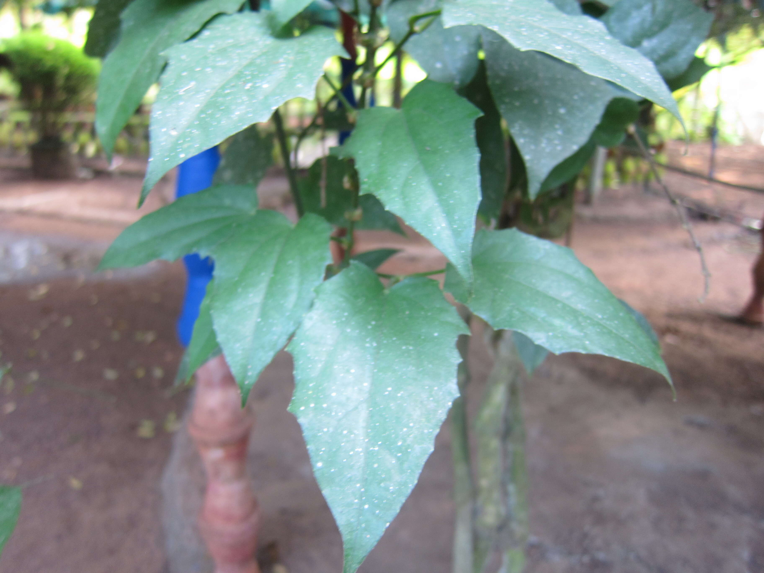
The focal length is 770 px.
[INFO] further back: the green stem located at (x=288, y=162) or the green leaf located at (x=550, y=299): the green stem
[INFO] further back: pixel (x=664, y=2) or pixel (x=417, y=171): pixel (x=664, y=2)
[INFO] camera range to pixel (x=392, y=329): 38.9 centimetres
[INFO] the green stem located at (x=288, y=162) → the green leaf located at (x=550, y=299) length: 19.9 centimetres
